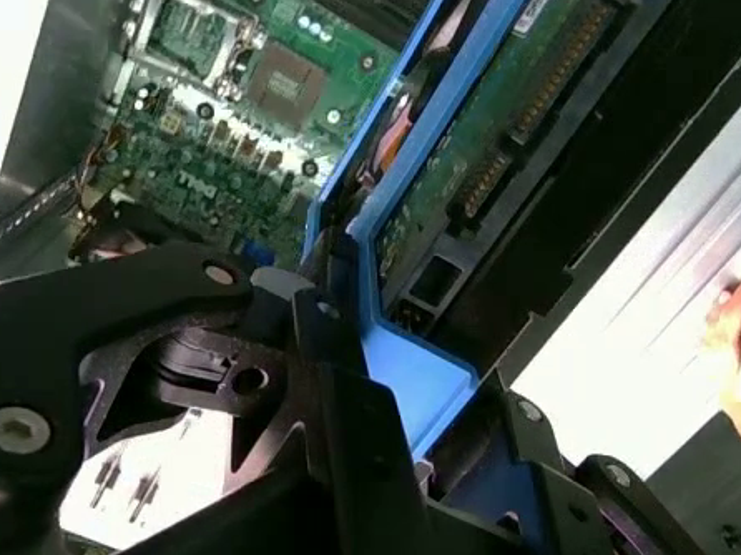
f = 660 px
What does the processor chip seen at [286, 90] measure across? Use a full sentence.
Side to side, the width of the processor chip seen at [286, 90] is about 41 millimetres.
Please report the distance between the lens and the processor chip seen at [286, 90]. Use a full sentence.
The processor chip seen at [286, 90] lies at roughly 405 millimetres from the camera.
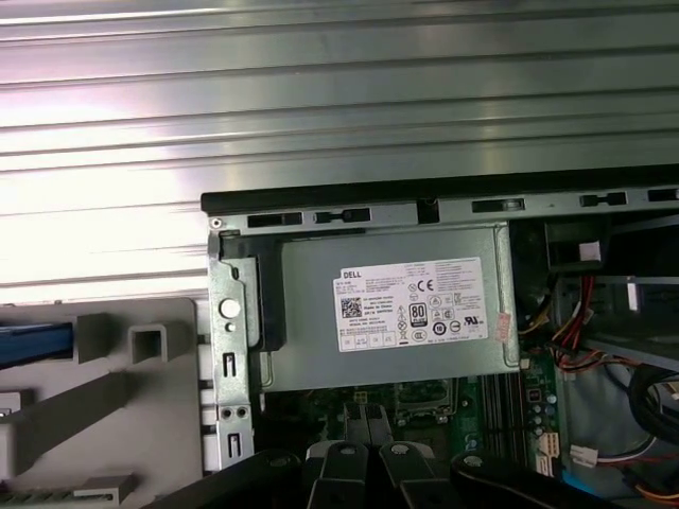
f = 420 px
What does the white paper sticker seen at [420, 302] measure across? Use a full sentence.
Side to side, the width of the white paper sticker seen at [420, 302] is about 42 millimetres.
Please report the distance between the lens and the white paper sticker seen at [420, 302]. Use a full sentence.
The white paper sticker seen at [420, 302] lies at roughly 216 millimetres from the camera.
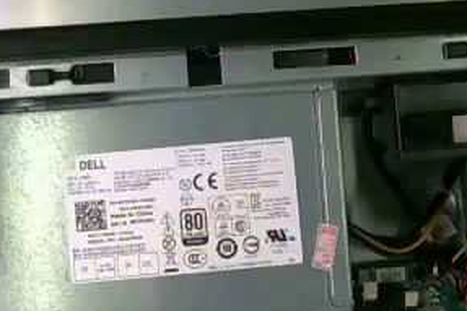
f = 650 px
Please report the distance between the lens and the white paper sticker seen at [187, 209]. Use a full sentence.
The white paper sticker seen at [187, 209] lies at roughly 215 millimetres from the camera.
